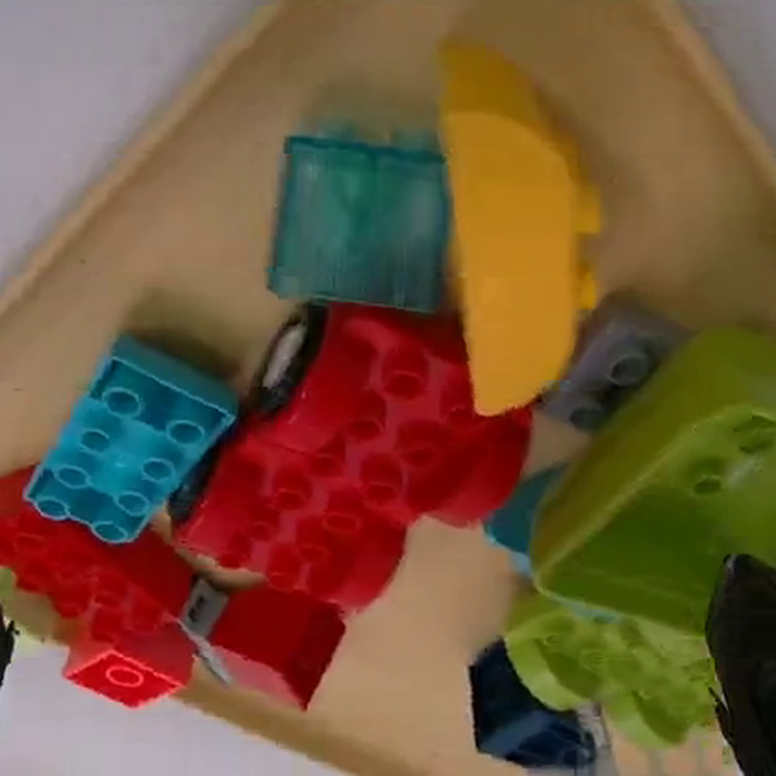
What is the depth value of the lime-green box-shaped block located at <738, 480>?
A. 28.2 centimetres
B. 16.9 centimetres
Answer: B.
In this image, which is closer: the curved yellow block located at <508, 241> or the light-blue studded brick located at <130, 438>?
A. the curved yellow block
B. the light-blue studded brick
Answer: A.
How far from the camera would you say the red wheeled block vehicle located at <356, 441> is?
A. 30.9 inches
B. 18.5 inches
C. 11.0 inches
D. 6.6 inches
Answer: D.
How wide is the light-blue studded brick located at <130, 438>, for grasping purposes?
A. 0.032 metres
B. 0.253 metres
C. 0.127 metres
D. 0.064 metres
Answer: A.
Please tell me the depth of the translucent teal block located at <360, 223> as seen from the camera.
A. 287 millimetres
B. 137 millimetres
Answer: B.
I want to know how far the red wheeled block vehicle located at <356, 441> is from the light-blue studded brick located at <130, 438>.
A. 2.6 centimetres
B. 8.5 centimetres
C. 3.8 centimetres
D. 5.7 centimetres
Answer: D.
